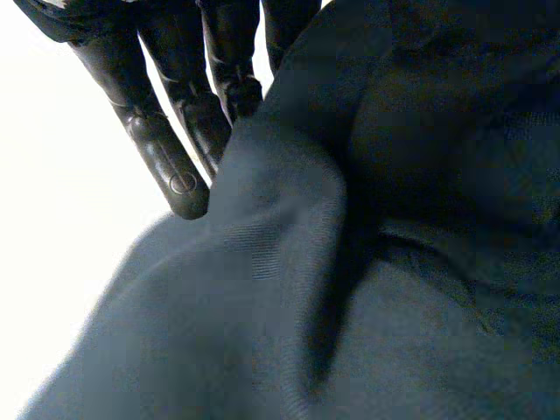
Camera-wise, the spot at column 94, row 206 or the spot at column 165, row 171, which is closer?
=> The spot at column 165, row 171.
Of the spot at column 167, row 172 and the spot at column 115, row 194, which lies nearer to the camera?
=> The spot at column 167, row 172.
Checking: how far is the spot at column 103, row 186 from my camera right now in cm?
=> 43.4cm.
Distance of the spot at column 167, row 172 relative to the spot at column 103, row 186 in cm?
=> 36.9cm.
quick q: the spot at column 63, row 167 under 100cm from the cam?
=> Yes.
